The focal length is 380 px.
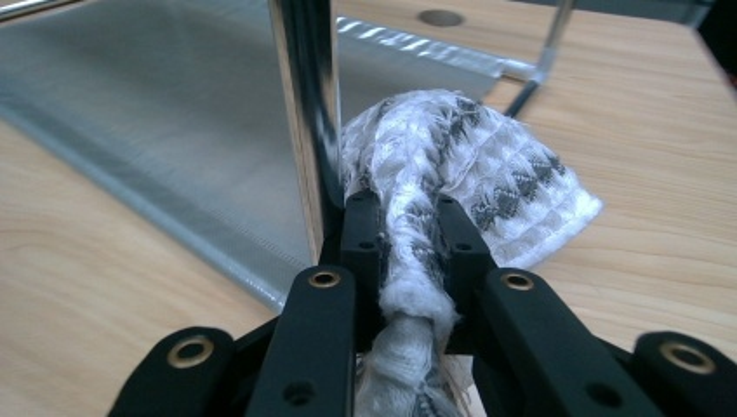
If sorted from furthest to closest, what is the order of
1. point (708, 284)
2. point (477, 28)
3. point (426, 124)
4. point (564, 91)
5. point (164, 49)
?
1. point (477, 28)
2. point (164, 49)
3. point (564, 91)
4. point (708, 284)
5. point (426, 124)

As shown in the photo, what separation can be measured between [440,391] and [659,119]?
29.5 centimetres

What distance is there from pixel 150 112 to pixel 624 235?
12.03 inches

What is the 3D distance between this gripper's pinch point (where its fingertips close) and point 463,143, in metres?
0.037

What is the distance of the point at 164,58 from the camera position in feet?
1.061

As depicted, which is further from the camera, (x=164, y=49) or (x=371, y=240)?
(x=164, y=49)

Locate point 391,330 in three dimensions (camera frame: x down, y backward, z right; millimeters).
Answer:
(25, -76, 5)

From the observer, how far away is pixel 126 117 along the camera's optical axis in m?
0.260

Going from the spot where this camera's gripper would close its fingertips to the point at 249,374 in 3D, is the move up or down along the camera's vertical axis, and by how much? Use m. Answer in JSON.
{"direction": "down", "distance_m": 0.022}

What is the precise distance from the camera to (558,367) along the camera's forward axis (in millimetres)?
51

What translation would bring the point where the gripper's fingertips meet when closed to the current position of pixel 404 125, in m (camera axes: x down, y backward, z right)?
(-0.031, 0.000, 0.002)

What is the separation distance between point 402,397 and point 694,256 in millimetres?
191

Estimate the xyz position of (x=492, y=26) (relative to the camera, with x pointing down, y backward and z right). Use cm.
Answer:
(-18.6, -38.6, 12.8)

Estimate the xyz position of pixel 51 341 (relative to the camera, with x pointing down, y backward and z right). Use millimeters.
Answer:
(53, -149, -126)

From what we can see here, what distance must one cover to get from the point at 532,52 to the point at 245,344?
1.202 ft

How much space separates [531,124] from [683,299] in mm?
139

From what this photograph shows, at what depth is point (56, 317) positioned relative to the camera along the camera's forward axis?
6.16 inches

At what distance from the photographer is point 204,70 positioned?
308 mm

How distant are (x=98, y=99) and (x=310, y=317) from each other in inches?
11.83

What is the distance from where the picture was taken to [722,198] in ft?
0.696

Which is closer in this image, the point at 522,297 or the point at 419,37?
the point at 522,297

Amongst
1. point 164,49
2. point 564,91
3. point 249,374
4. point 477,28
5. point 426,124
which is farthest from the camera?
point 477,28

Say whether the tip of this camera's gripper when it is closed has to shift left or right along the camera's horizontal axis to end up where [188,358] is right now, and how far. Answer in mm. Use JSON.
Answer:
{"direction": "left", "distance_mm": 36}

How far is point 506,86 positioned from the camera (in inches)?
11.75

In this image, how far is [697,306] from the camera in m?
0.164

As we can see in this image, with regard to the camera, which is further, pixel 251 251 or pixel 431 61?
pixel 431 61

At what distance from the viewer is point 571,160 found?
0.234 m
